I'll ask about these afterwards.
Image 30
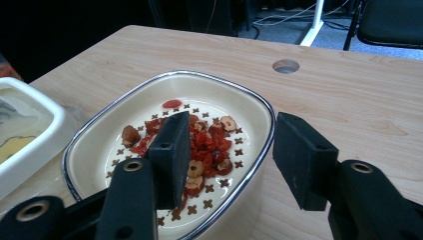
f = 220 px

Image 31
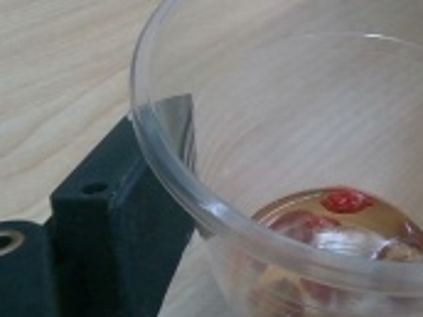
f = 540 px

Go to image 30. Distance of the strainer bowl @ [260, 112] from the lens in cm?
about 17.0 cm
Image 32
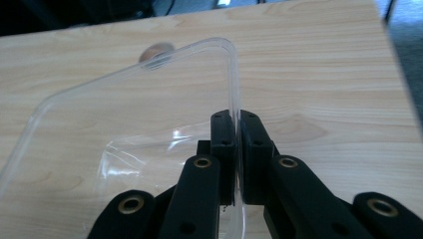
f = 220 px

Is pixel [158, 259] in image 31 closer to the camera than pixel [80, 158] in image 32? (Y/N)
Y
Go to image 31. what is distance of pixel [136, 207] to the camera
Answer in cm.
about 7.8 cm
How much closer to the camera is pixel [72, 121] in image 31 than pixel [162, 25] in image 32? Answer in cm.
11.0 cm
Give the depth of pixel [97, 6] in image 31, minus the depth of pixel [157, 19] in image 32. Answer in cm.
-8.1 cm
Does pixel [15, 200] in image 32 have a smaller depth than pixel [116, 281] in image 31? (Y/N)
N
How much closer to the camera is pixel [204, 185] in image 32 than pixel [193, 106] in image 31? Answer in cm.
3.5 cm
